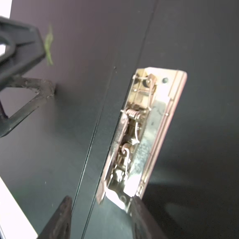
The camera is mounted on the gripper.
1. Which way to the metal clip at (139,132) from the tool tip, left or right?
Right, I think.
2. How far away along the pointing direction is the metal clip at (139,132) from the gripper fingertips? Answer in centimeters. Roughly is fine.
2 centimeters in the pointing direction.
